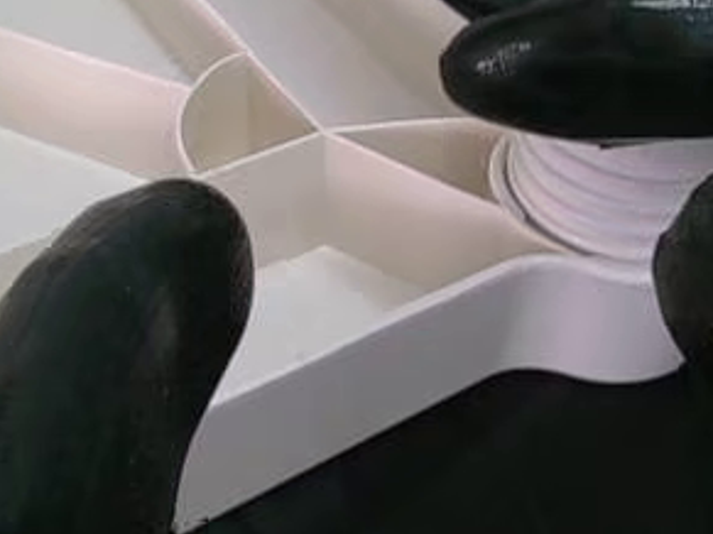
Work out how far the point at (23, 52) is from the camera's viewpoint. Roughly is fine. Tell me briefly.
Roughly 140 mm.
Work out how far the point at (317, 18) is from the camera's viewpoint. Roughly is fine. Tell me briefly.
Estimated at 174 mm.
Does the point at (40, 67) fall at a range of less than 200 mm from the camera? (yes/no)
Yes
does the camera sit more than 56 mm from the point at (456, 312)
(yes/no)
Yes
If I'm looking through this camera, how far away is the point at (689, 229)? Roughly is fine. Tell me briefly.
Looks like 99 mm.
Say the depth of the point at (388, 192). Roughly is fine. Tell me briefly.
It's about 129 mm away.
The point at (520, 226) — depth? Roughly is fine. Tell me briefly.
The depth is 116 mm.
